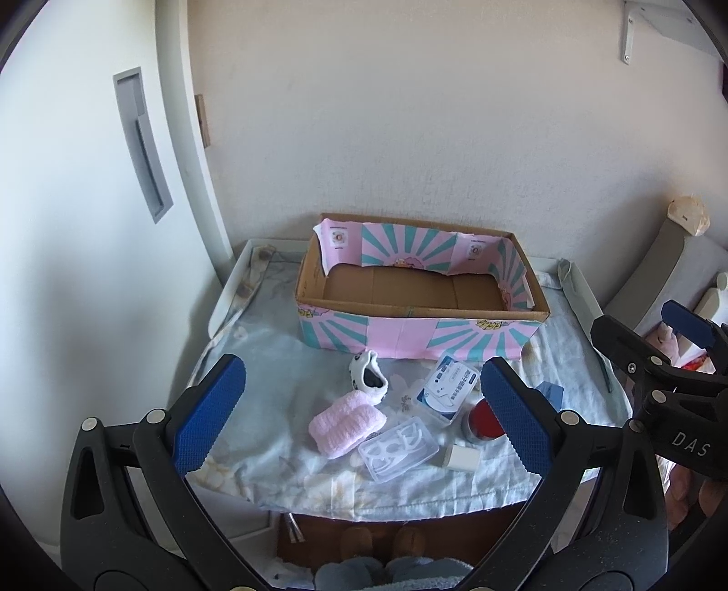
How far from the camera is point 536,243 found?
1.615 ft

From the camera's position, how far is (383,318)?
0.354m

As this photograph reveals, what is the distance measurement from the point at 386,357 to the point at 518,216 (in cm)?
35.5

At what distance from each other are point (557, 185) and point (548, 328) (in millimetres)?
280

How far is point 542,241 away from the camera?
1.595ft

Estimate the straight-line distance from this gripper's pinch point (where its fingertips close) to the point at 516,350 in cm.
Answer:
38.5

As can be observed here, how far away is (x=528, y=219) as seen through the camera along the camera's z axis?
1.486 feet

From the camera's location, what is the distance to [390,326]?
1.200 feet

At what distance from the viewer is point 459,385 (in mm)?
387

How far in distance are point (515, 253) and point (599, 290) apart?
40.5cm

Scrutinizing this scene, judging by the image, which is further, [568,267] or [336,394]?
[568,267]

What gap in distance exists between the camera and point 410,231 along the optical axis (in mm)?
468

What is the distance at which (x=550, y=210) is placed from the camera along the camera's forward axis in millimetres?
433

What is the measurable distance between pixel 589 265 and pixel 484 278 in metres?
0.314

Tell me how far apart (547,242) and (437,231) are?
260mm

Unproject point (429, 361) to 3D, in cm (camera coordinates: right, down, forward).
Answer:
(10.5, 10.0, 41.9)

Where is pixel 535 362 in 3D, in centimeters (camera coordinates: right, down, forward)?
(31.0, 11.7, 42.0)

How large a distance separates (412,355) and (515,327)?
0.537ft

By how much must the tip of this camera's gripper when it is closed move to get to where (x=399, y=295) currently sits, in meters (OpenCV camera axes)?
(0.066, -0.038, 0.357)

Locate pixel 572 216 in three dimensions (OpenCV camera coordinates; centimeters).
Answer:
(42.7, -16.4, 43.2)

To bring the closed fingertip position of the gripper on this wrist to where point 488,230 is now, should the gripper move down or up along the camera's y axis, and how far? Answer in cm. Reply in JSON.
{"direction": "up", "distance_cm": 15.7}

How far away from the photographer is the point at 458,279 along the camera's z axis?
1.723 ft
